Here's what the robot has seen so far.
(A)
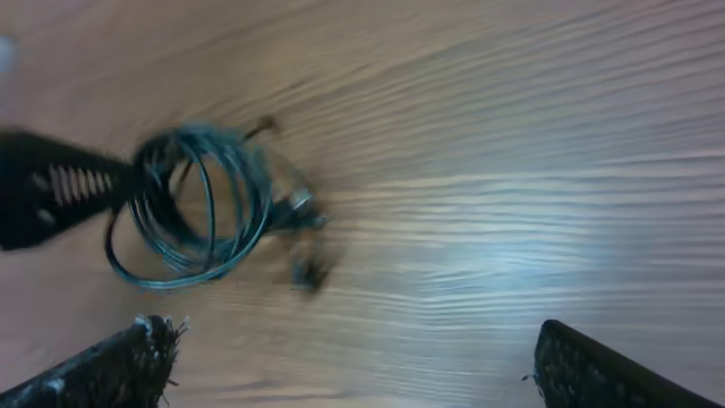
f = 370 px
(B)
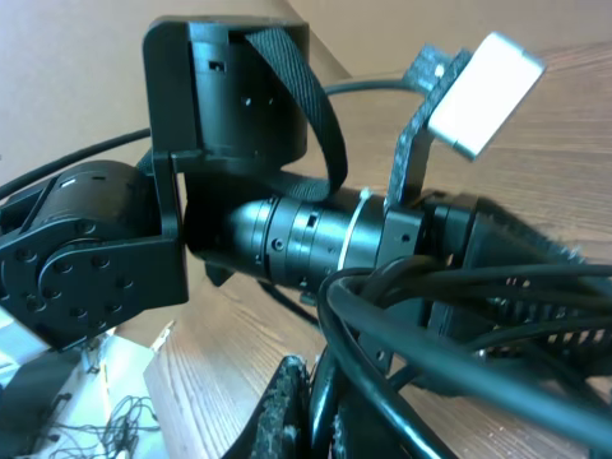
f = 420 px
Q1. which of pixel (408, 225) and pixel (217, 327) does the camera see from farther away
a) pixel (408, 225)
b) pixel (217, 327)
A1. b)

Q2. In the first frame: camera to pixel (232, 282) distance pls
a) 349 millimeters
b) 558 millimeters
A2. a)

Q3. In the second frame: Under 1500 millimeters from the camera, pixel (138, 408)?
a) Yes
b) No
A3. b)

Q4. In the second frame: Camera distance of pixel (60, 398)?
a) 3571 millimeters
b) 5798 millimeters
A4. a)

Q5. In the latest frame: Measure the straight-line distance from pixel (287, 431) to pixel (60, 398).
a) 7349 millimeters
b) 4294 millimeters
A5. b)

